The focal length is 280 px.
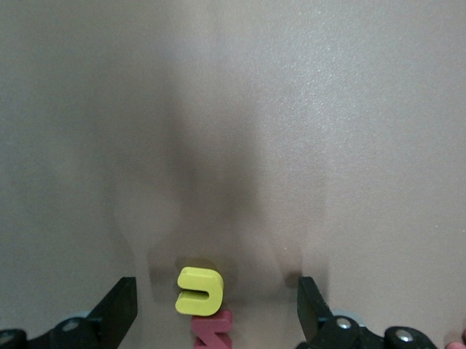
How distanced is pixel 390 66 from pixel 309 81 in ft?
0.12

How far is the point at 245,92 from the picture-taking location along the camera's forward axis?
0.441ft

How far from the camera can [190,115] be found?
0.450ft

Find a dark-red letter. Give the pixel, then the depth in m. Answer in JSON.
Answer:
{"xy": [213, 331], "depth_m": 0.152}

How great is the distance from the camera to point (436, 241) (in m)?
0.15

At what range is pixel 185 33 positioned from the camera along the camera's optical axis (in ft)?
0.43

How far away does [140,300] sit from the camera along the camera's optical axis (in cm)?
15.7

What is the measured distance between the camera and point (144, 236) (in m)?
0.15

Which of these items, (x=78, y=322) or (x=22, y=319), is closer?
(x=78, y=322)

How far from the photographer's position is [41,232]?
5.92 inches

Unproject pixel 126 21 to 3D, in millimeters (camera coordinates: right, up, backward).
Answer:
(-50, 73, -130)

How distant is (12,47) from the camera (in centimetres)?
13.3

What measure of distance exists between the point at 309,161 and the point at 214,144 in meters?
0.05

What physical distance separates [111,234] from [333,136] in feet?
0.41

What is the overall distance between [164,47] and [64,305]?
0.15 m

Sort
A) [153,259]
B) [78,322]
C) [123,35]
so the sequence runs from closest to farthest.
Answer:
[78,322], [123,35], [153,259]

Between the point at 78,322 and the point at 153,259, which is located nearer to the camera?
the point at 78,322

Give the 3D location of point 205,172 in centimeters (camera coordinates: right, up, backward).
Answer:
(-1.5, 0.3, -14.2)
